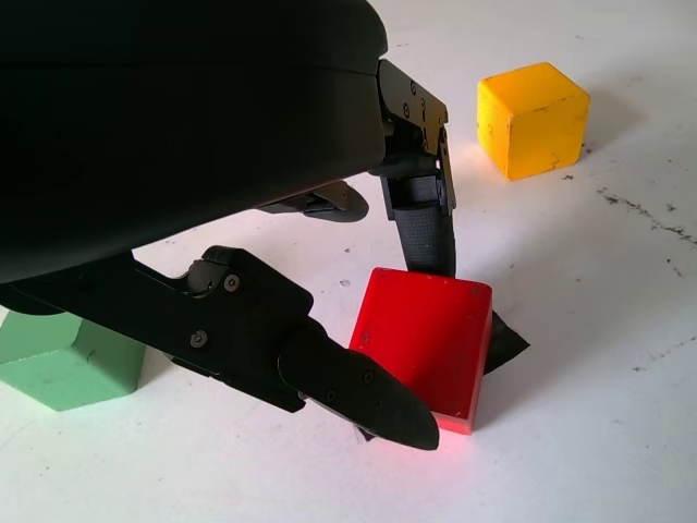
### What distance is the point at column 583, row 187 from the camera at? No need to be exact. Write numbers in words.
twenty-two centimetres

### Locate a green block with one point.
column 65, row 364

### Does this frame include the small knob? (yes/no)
no

